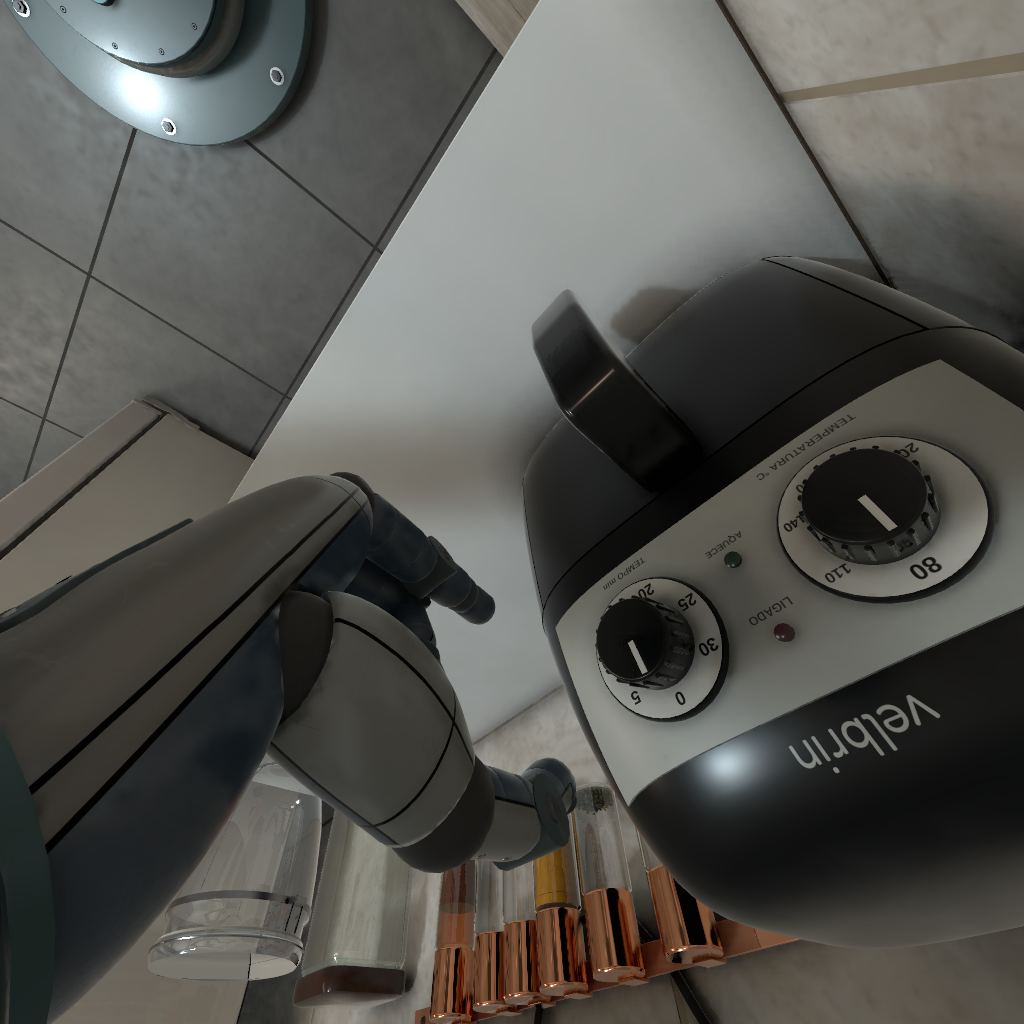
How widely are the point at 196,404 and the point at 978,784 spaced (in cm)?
163.5

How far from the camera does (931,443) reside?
17.0 centimetres

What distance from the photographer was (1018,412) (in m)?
0.168

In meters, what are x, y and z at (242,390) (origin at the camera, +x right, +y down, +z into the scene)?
(-0.755, -0.340, 1.330)

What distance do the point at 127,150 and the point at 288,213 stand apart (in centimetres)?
32.1

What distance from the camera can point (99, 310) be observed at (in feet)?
3.886

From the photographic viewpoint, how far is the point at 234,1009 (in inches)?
27.64

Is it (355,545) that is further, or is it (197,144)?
(197,144)

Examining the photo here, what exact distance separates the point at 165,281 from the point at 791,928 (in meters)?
1.540

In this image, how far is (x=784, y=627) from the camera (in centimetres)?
18.5

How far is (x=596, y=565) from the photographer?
10.51 inches

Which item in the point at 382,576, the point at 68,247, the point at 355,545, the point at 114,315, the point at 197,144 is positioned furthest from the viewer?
the point at 114,315

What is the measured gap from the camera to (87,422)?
1362mm

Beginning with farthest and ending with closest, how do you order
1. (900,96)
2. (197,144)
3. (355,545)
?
1. (197,144)
2. (900,96)
3. (355,545)

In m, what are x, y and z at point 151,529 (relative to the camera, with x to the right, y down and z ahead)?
(-0.821, 0.040, 1.082)

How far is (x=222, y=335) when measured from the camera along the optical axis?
1.238 metres

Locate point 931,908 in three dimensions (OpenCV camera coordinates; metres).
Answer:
(0.167, 0.158, 0.189)

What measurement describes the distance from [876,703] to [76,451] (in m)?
1.460

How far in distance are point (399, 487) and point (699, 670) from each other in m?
0.331

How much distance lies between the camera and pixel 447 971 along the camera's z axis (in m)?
0.515

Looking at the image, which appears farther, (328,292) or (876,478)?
(328,292)

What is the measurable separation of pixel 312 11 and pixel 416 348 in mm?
1003

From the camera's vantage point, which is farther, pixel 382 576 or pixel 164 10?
pixel 164 10
